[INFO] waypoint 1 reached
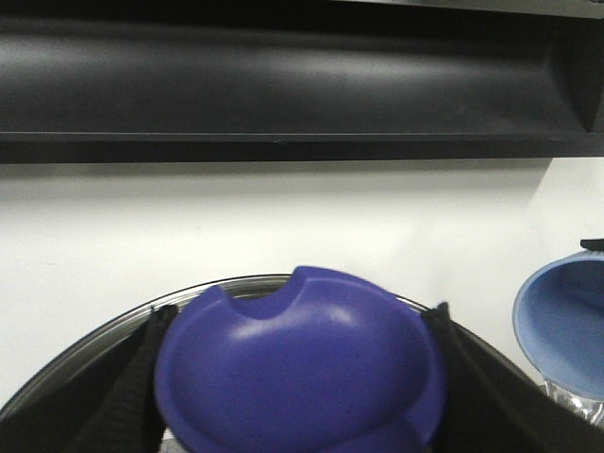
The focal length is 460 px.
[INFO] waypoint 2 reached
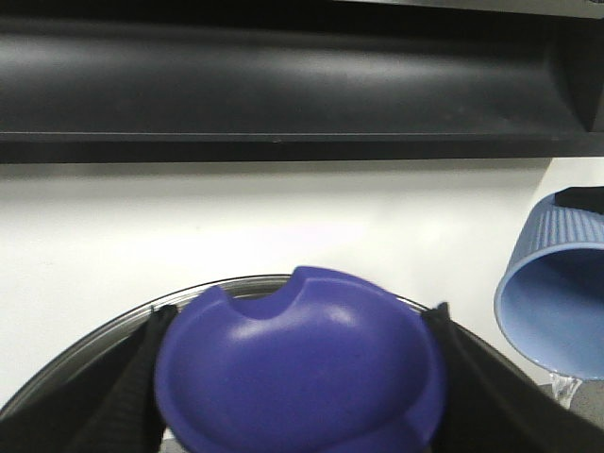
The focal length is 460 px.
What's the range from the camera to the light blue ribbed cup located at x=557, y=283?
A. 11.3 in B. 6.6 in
A.
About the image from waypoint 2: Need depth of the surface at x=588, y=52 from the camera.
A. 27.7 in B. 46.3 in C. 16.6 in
C.
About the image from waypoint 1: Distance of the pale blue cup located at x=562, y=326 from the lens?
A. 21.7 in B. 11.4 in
B.
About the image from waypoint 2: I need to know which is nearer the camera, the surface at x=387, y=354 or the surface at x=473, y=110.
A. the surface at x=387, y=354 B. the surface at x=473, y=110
A.
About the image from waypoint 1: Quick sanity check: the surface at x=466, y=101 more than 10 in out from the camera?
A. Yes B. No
A.
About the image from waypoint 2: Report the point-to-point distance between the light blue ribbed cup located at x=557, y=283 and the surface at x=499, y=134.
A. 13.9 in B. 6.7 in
B.
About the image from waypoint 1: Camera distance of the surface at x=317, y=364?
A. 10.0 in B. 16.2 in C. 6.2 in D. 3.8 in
D.
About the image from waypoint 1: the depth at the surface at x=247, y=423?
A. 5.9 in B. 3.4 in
B.
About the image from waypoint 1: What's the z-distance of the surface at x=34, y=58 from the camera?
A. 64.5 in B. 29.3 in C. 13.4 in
C.
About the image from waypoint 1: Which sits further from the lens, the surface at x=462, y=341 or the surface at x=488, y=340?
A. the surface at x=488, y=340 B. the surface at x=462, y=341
A.
